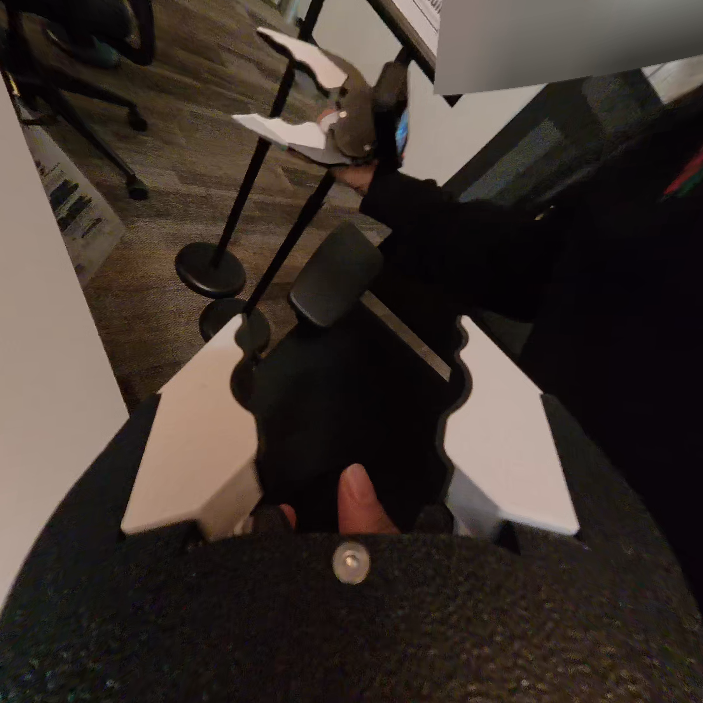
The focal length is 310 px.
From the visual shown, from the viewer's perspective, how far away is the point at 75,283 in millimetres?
233

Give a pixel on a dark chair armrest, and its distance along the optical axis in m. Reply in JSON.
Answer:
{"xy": [335, 275], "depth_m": 0.437}

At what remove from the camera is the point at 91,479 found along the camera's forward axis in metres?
0.067

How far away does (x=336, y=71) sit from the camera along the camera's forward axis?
33.9cm

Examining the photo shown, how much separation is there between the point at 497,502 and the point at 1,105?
44.1 centimetres

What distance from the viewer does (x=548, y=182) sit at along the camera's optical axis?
1.675 ft

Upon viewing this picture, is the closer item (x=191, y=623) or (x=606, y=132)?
(x=191, y=623)

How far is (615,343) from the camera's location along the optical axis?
20.7 centimetres

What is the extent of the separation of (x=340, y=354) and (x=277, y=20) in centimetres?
350.3

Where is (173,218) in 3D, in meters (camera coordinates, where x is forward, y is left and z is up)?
(1.181, 0.674, 0.503)

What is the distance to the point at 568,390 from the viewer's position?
0.222 m

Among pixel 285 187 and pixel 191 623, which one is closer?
pixel 191 623

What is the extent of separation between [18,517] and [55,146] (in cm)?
50.1

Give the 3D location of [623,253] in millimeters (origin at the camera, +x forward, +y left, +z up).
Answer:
(219, -192, 69)

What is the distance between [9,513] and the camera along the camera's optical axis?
170mm

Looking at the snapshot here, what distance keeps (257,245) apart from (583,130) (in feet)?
3.894

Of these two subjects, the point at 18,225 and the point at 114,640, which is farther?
the point at 18,225

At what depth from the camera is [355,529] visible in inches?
5.51
